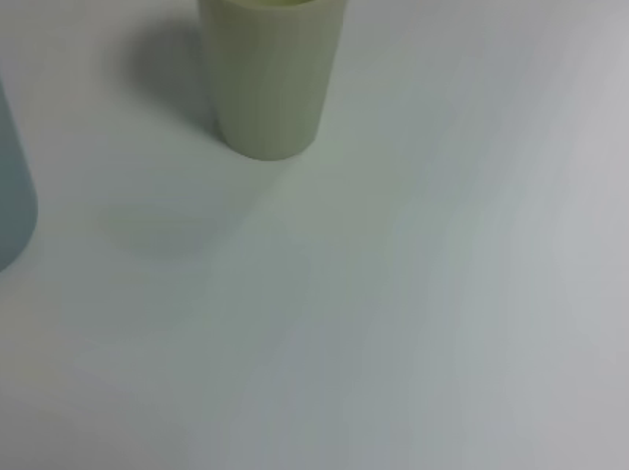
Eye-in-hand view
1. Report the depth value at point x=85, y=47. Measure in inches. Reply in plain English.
Seen from the camera, point x=85, y=47 lies at a depth of 19.0 in.
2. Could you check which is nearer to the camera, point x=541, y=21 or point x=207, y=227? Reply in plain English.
Between point x=541, y=21 and point x=207, y=227, the one more in the foreground is point x=207, y=227.
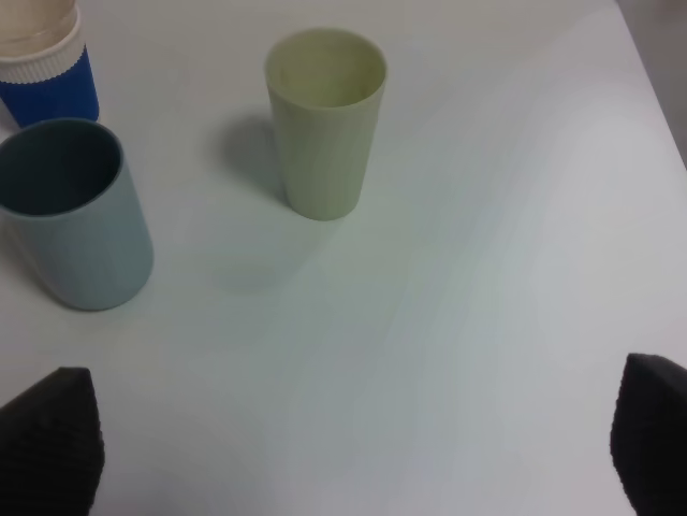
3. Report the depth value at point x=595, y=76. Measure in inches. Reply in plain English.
Seen from the camera, point x=595, y=76 lies at a depth of 21.8 in.
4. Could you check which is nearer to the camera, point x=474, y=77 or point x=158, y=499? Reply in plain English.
Between point x=474, y=77 and point x=158, y=499, the one more in the foreground is point x=158, y=499.
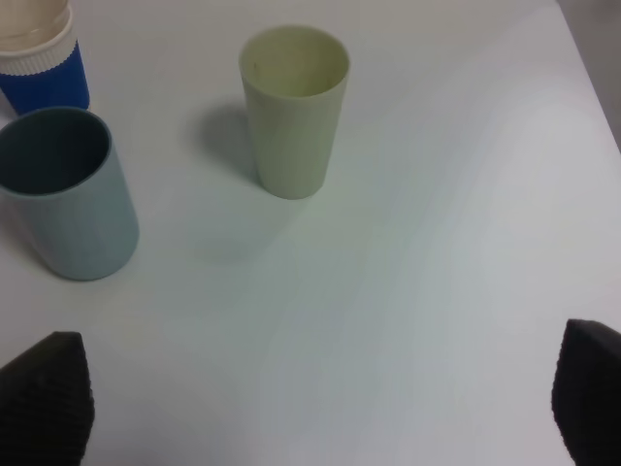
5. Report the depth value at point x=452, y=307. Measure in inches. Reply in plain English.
Seen from the camera, point x=452, y=307 lies at a depth of 15.5 in.
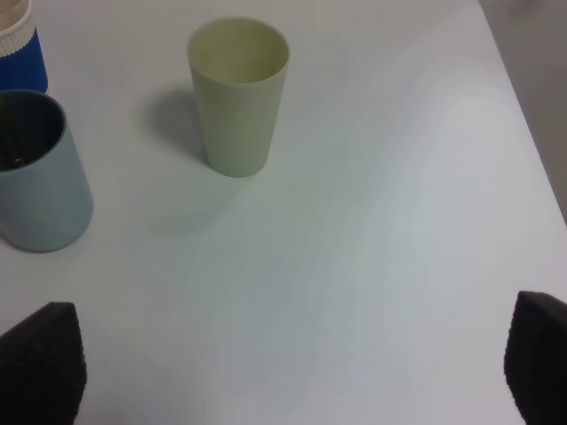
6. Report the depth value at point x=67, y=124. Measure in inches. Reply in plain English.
Seen from the camera, point x=67, y=124 lies at a depth of 13.0 in.
